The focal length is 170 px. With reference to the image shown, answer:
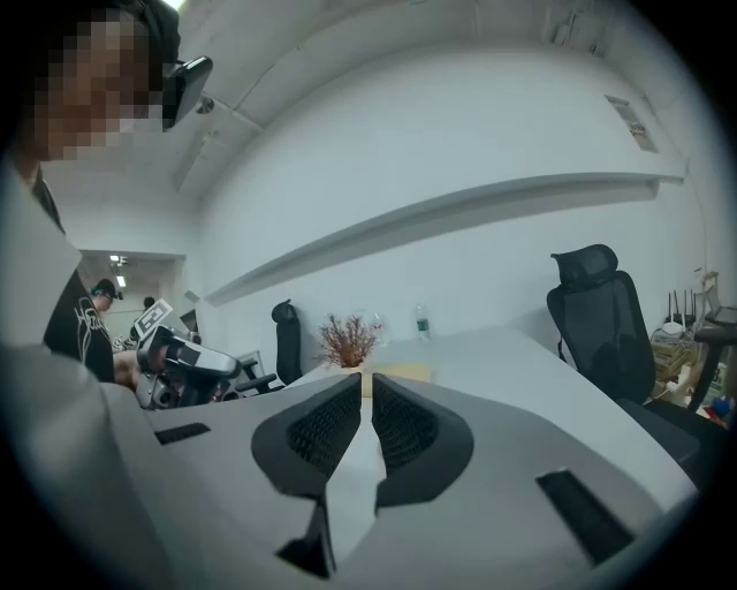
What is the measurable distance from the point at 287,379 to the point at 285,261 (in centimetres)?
91.6

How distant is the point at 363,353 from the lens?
0.58 metres

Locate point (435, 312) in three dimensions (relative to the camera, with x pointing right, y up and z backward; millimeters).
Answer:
(387, -121, -955)

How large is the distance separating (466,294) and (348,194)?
899mm

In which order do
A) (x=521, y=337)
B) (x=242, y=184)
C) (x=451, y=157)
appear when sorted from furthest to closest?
(x=242, y=184)
(x=451, y=157)
(x=521, y=337)

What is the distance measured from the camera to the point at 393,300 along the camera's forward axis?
1048mm

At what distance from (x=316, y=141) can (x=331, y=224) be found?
74.0 cm

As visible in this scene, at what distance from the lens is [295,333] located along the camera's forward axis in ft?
3.64

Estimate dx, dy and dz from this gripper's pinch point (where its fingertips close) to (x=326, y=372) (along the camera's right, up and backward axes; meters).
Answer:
(-0.186, -0.322, -0.645)

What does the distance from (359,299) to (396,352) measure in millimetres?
430

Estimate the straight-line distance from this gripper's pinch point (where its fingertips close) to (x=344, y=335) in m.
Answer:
0.47

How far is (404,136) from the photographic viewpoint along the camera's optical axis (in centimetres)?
81.1

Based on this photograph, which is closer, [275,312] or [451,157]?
[451,157]

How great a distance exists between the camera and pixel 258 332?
159.1cm

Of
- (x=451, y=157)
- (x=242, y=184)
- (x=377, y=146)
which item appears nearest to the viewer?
(x=451, y=157)

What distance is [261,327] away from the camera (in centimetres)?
155.9

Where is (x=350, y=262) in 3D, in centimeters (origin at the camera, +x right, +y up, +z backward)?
(-11.7, 19.8, -114.9)

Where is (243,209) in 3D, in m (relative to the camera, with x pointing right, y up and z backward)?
(-1.221, 0.811, -1.402)

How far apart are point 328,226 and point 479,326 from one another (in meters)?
1.06

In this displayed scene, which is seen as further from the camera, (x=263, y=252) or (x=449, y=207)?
(x=263, y=252)

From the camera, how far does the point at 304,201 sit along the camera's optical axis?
3.587ft

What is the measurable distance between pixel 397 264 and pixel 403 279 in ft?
0.32

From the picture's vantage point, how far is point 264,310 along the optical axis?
1.53 metres

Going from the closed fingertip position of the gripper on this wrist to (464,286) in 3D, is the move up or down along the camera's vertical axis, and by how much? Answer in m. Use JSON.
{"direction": "up", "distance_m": 0.083}

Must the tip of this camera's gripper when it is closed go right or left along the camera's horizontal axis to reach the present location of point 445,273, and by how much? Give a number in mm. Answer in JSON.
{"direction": "right", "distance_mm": 437}

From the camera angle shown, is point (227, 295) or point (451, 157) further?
point (227, 295)

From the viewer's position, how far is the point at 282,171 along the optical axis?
1.18 metres
